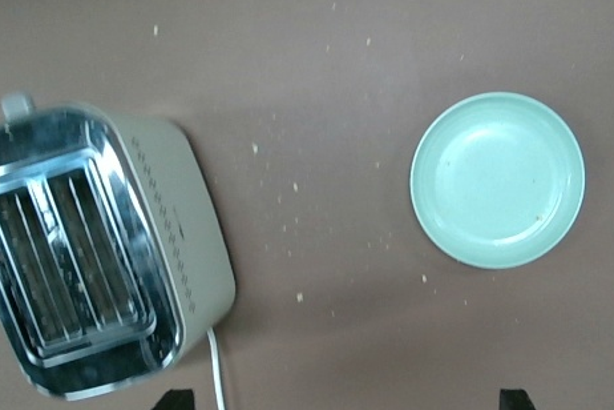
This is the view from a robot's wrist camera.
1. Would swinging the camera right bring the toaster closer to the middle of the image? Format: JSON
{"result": "no"}
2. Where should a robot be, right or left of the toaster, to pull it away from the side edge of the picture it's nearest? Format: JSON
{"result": "right"}
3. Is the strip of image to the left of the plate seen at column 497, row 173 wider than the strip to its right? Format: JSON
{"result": "yes"}
